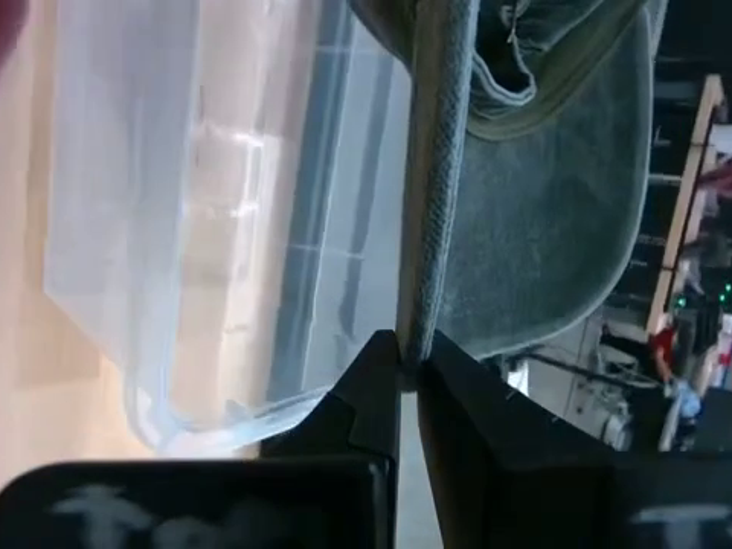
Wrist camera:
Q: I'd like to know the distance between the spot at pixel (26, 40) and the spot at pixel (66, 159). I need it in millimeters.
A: Close to 58 millimeters.
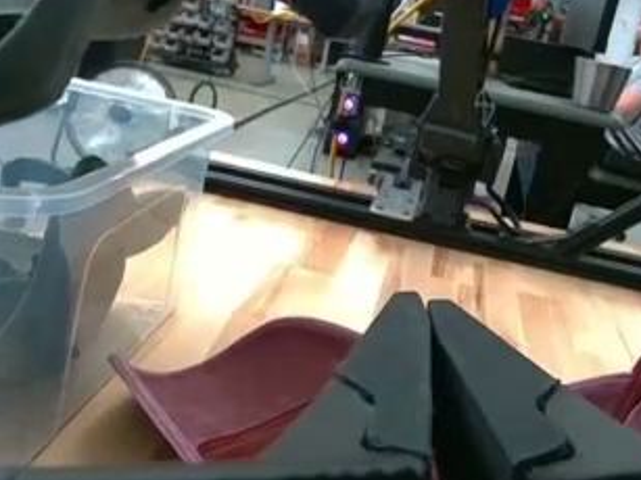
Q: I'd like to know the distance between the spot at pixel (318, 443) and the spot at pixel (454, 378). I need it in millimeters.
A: Close to 24 millimeters.
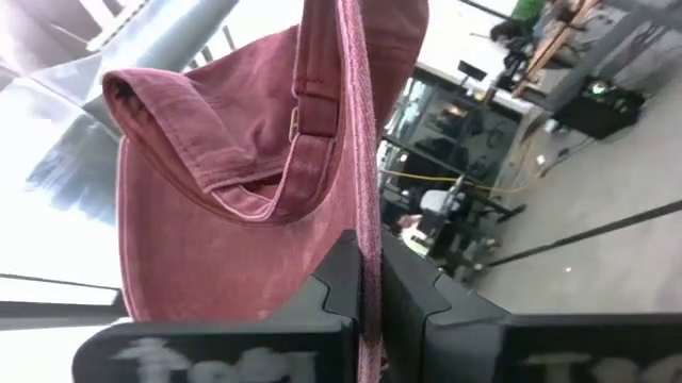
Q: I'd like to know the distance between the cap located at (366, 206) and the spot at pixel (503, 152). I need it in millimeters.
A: Close to 5013 millimeters.
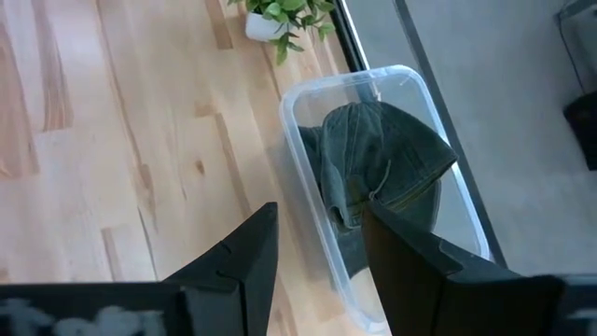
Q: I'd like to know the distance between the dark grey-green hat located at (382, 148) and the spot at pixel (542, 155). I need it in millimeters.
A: Close to 2068 millimeters.
